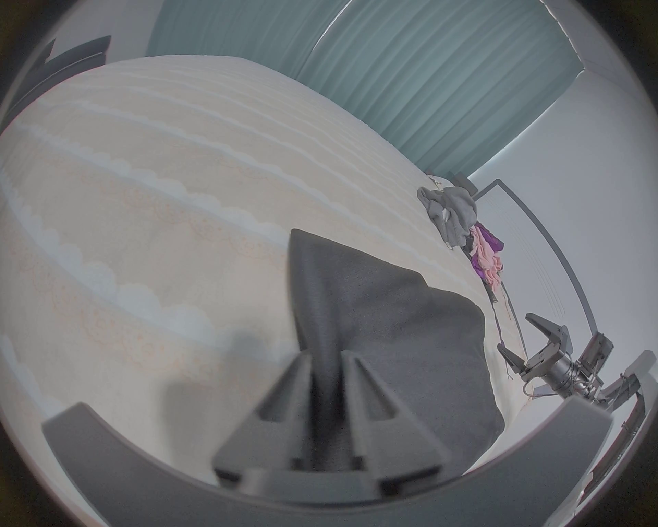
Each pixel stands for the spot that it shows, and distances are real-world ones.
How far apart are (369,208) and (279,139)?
0.155 m

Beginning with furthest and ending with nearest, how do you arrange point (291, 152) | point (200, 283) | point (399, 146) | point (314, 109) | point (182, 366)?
point (399, 146)
point (314, 109)
point (291, 152)
point (200, 283)
point (182, 366)

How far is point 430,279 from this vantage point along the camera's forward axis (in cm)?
23.9

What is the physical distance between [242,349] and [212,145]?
0.182 meters

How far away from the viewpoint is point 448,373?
0.148 meters

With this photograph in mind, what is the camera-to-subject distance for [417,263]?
23.6 centimetres

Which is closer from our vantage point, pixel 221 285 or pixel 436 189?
pixel 221 285

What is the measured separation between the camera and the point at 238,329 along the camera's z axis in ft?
0.271

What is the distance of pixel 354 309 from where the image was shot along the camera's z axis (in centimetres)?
12.4

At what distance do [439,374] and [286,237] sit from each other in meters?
0.192

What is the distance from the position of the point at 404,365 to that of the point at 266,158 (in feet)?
0.779

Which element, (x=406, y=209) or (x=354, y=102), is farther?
(x=354, y=102)

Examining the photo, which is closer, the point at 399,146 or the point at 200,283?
the point at 200,283

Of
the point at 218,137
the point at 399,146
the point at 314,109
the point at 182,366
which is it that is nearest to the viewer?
the point at 182,366

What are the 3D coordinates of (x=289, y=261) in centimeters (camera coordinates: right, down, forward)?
(-2.7, -0.2, 12.2)

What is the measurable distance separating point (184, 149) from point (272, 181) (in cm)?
8.9

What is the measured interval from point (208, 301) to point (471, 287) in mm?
512

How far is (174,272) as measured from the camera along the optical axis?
3.00 inches

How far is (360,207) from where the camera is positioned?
0.723ft

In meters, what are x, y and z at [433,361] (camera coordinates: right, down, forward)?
(0.102, 0.095, 0.145)

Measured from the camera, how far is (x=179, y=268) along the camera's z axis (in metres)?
0.079

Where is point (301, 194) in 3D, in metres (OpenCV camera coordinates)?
(-0.026, -0.069, 0.167)

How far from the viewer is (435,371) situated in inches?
5.50
